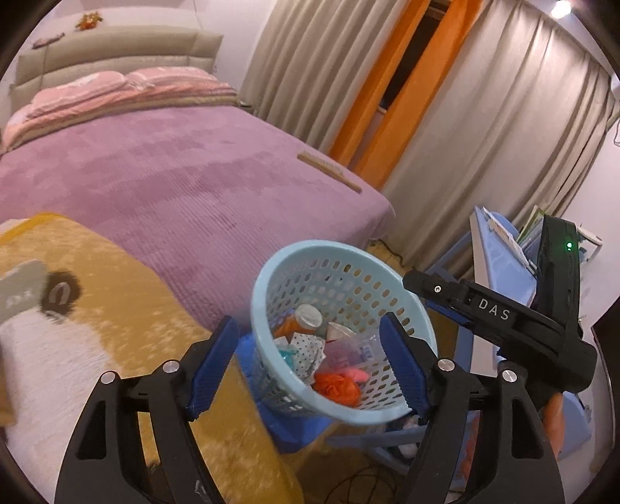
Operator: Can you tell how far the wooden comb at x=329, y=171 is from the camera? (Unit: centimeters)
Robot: ~104.2 centimeters
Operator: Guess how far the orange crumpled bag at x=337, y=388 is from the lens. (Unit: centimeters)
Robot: ~33.6 centimeters
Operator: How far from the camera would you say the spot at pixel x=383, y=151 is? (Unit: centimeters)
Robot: ~155.9 centimeters
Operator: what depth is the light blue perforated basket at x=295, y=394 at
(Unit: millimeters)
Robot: ~189 millimeters
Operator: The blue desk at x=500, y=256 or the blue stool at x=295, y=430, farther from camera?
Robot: The blue desk
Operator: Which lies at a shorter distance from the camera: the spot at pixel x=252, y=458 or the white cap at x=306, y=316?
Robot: The spot at pixel x=252, y=458
